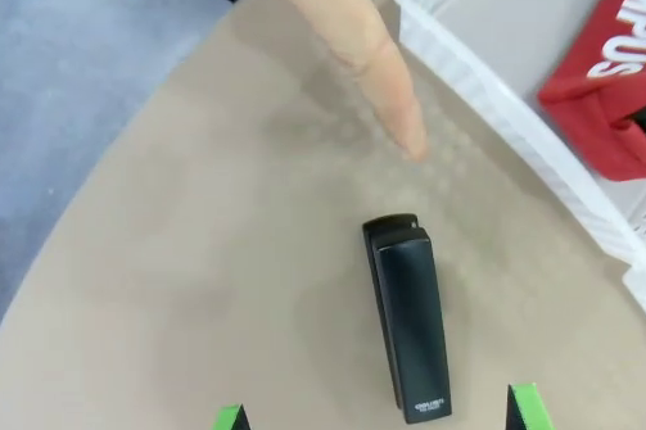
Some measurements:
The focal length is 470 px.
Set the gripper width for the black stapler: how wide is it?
0.031 m
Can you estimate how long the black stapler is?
0.119 m
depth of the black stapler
0.231 m
